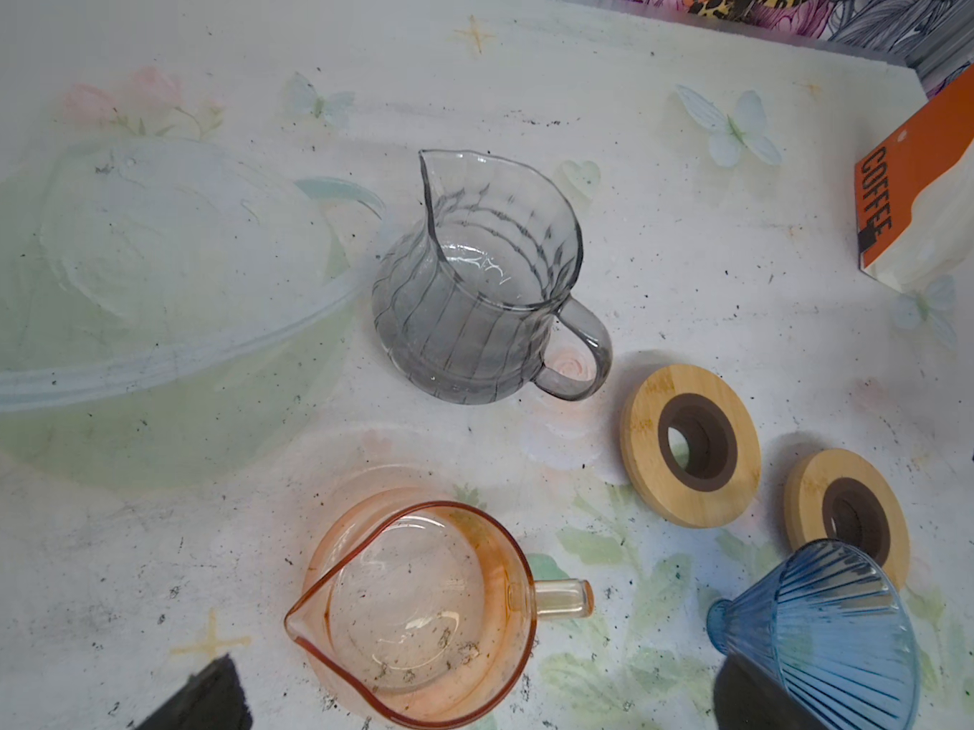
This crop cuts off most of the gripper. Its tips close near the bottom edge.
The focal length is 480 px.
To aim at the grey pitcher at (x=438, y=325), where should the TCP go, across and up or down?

The move is 1.9cm to the left and 1.6cm up.

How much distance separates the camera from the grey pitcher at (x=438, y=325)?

I'd say 24.0cm.

